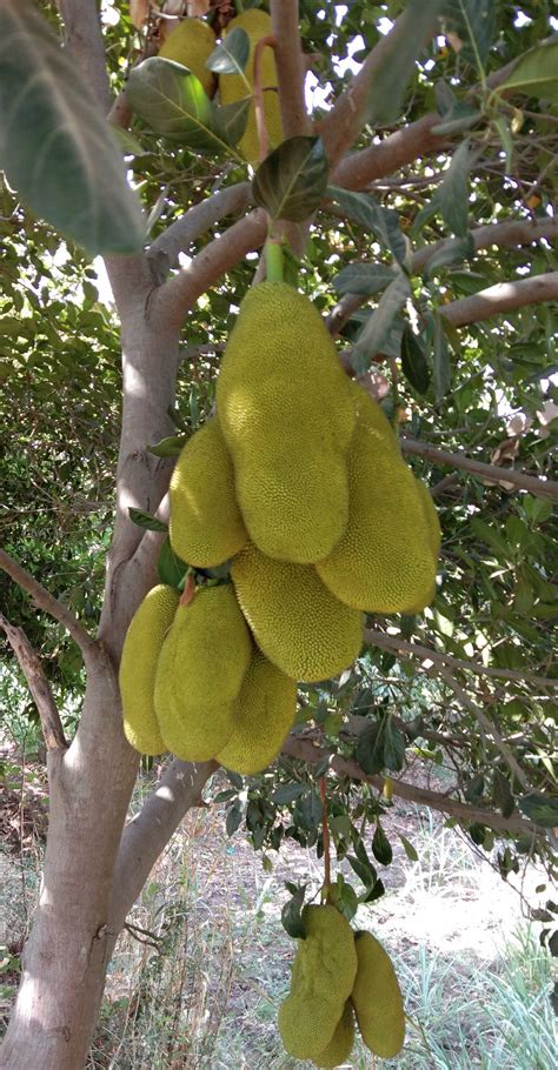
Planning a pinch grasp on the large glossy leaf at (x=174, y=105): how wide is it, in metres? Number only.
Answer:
0.08
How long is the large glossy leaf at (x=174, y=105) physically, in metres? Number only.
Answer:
0.14
